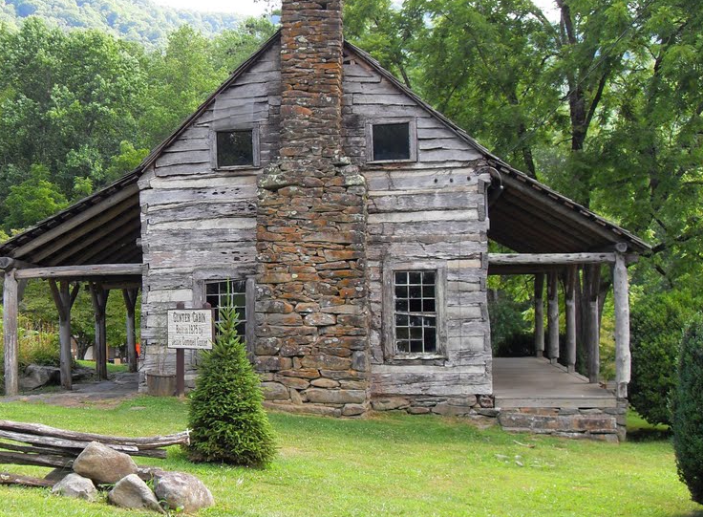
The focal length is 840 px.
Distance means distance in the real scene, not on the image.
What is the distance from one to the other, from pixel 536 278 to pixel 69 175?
25424mm

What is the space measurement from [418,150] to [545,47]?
9.13 m

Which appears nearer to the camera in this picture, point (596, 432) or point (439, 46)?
point (596, 432)

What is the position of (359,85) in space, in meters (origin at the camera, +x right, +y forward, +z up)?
(0.15, 15.95, 3.27)

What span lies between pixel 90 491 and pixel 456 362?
943cm

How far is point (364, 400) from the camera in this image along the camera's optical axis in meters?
14.9

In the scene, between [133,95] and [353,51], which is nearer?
[353,51]

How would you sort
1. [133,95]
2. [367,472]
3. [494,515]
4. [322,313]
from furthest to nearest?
1. [133,95]
2. [322,313]
3. [367,472]
4. [494,515]

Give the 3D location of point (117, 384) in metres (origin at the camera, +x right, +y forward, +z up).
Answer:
(-5.41, 19.09, -2.91)

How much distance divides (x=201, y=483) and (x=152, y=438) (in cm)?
90

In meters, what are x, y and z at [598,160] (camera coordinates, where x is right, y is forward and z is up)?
(6.14, 21.38, 2.45)

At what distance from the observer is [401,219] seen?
15.9 meters

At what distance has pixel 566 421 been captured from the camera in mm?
15378

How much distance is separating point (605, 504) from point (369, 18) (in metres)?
19.2

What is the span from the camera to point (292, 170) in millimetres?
15051

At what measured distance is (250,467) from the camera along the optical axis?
31.7 feet

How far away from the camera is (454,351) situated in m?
15.7

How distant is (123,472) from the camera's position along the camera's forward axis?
7.53 metres

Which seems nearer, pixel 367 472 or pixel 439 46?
pixel 367 472

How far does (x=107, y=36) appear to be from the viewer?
44.8m

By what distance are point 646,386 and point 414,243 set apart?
5.36 metres

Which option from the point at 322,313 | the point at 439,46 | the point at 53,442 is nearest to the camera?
the point at 53,442

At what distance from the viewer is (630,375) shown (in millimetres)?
16778
